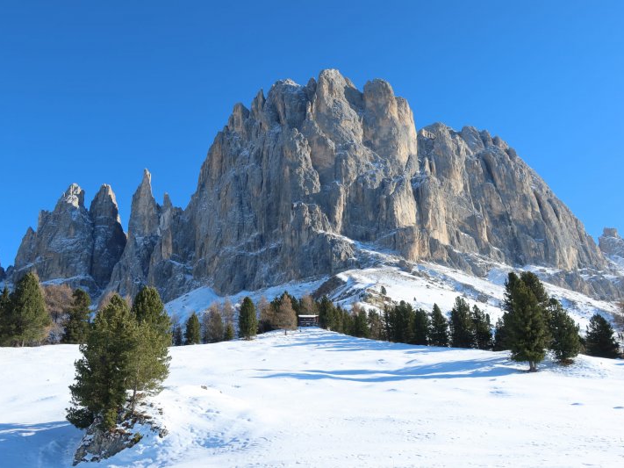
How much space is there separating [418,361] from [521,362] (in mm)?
8978

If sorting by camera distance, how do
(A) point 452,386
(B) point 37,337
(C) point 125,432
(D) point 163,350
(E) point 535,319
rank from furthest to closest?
1. (B) point 37,337
2. (E) point 535,319
3. (A) point 452,386
4. (D) point 163,350
5. (C) point 125,432

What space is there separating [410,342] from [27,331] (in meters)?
50.5

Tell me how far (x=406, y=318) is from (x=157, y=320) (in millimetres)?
45278

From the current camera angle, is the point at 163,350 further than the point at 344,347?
No

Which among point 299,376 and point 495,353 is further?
point 495,353

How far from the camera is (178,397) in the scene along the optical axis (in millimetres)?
23647

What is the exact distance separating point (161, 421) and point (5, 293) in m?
38.6

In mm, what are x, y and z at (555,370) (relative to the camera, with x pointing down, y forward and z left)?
(11118, 37010, -19712)

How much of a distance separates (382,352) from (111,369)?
33648 mm

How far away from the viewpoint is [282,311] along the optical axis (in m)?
75.7

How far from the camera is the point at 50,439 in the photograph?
21.3m

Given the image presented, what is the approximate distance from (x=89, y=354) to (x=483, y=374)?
94.3ft

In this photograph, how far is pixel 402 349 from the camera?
2068 inches

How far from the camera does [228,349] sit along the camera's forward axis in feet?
179

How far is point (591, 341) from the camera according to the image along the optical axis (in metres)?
56.4

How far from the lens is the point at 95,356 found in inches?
853

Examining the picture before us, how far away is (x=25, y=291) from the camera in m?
47.0

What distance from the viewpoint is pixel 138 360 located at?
70.9 ft

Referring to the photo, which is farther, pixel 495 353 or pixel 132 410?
pixel 495 353

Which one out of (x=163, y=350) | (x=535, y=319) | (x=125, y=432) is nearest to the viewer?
(x=125, y=432)

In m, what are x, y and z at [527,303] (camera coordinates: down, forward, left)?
(6.12, 40.16, -18.93)

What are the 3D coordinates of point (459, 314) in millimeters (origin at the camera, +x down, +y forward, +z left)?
(11559, 65002, -21056)
